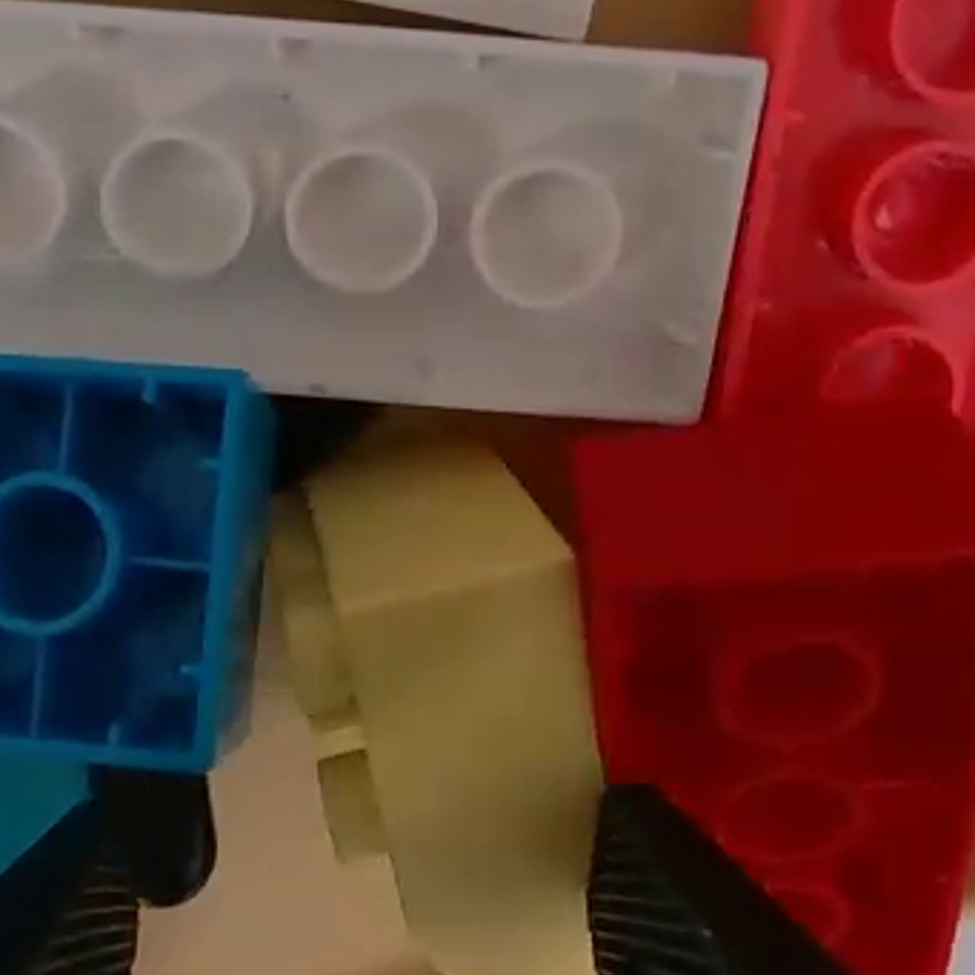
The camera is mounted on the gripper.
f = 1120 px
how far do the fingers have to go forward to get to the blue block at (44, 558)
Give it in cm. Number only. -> 0.8
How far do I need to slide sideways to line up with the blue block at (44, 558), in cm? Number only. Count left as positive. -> 2.6
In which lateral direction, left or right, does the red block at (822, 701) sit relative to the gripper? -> right
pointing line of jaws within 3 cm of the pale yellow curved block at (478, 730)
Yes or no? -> yes
